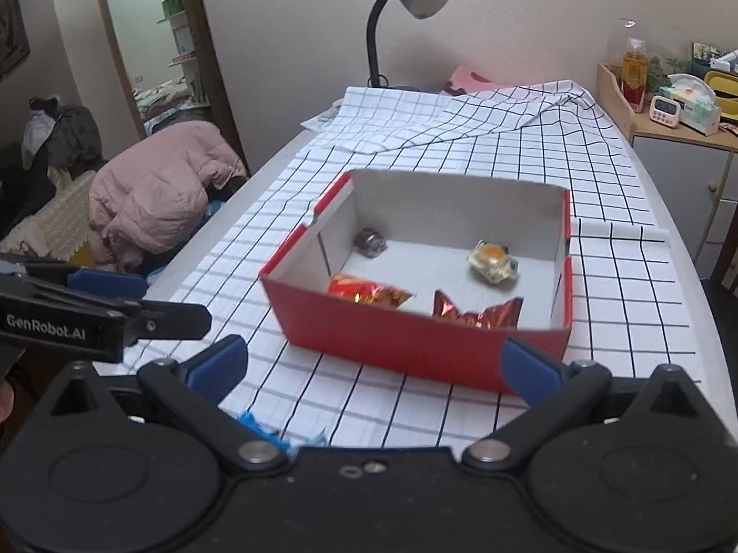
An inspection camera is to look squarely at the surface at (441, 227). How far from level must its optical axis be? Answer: 4°.
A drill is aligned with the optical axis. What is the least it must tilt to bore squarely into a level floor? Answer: 48°.
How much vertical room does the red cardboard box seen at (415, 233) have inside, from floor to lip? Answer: 10.3 centimeters.
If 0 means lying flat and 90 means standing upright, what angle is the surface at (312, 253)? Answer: 89°.
